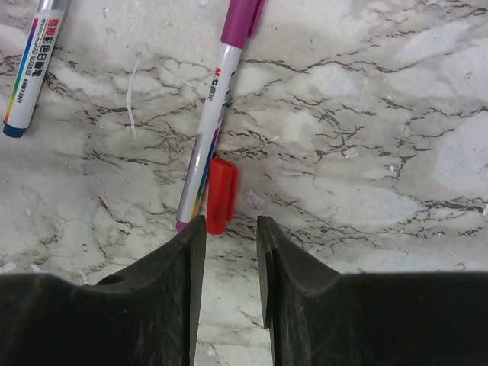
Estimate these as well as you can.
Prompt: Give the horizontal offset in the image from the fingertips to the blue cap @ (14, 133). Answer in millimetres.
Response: left 116 millimetres

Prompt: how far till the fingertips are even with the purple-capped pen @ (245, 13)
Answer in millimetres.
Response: 55 millimetres

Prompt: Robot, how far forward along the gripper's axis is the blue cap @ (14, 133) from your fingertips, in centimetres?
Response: 4.3 centimetres

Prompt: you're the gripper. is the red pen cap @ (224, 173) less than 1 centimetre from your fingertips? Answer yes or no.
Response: no

